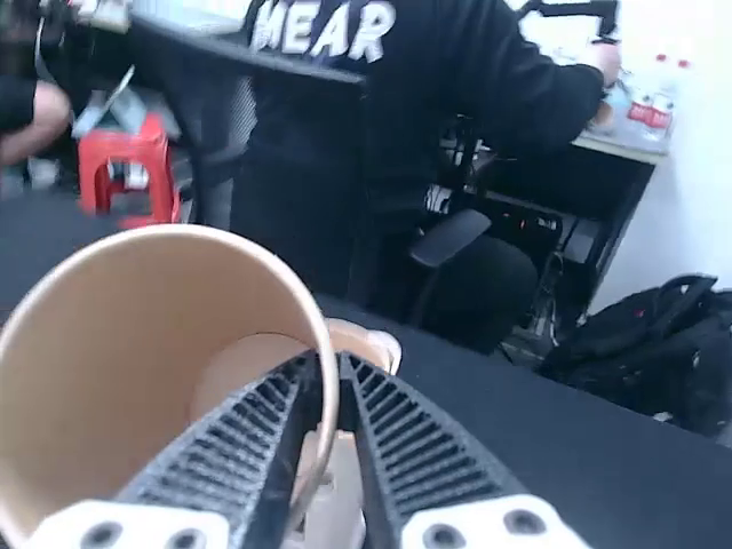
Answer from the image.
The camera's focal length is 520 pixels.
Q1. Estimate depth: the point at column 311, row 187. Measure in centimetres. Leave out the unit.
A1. 73.9

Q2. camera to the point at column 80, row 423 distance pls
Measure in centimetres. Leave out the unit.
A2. 15.1

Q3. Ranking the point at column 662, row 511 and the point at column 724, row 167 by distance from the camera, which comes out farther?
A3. point at column 724, row 167

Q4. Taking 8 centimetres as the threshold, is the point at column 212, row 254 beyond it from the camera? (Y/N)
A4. Y

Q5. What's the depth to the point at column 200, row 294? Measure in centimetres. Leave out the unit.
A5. 16.3

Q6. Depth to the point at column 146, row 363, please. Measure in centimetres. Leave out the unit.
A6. 16.8

